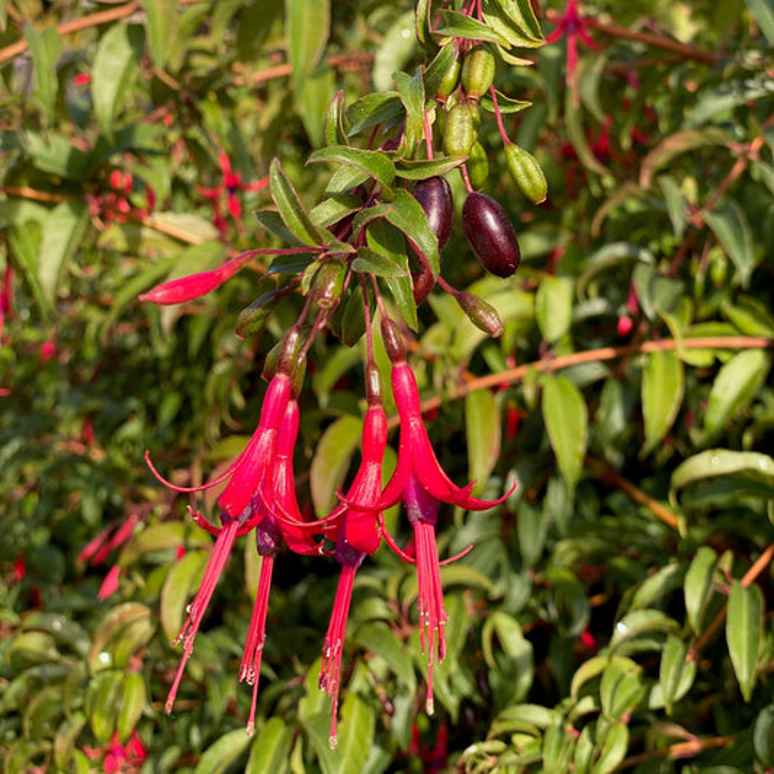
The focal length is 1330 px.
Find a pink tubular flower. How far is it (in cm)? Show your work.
Position in the image: (356, 538)
Edges: (330, 744), (373, 366)
Apparent span = sqrt((373 - 330)^2 + (744 - 366)^2) = 380 px
Physical span ≈ 7.3 cm
Distance from the camera = focal length * physical span / apparent span = 1330 * 7.3 / 380 = 25.6 cm
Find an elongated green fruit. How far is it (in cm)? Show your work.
Position in the image: (526, 173)
Edges: (508, 143), (542, 201)
Apparent span = sqrt((542 - 508)^2 + (201 - 143)^2) = 67 px
Physical span ≈ 1.3 cm
Distance from the camera = focal length * physical span / apparent span = 1330 * 1.3 / 67 = 25.8 cm
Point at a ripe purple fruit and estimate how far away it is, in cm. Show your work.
Position in the image: (490, 234)
Edges: (471, 193), (510, 275)
Apparent span = sqrt((510 - 471)^2 + (275 - 193)^2) = 91 px
Physical span ≈ 1.7 cm
Distance from the camera = focal length * physical span / apparent span = 1330 * 1.7 / 91 = 24.8 cm
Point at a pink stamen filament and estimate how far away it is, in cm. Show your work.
Position in the image: (202, 603)
Edges: (164, 709), (231, 522)
Apparent span = sqrt((231 - 164)^2 + (709 - 522)^2) = 199 px
Physical span ≈ 3.9 cm
Distance from the camera = focal length * physical span / apparent span = 1330 * 3.9 / 199 = 26.1 cm
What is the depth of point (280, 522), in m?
0.253
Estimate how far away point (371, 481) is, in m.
0.255
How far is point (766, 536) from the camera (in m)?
0.386
